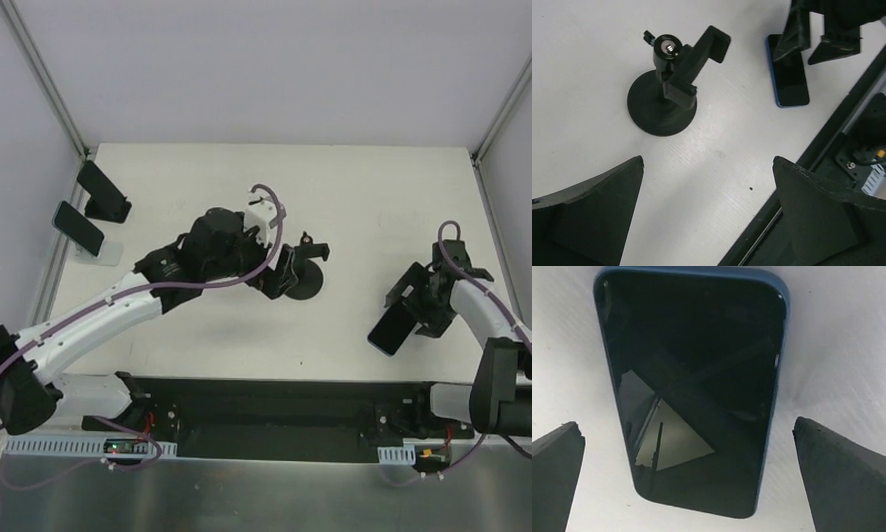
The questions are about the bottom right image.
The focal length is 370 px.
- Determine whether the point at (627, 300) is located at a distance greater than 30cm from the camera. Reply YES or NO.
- NO
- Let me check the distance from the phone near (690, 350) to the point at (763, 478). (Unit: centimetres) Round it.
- ~9cm
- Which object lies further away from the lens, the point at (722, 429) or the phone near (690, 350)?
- the point at (722, 429)
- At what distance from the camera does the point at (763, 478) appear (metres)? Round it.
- ~0.20m
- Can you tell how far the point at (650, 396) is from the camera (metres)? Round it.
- ~0.16m
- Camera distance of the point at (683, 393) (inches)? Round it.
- ~6in
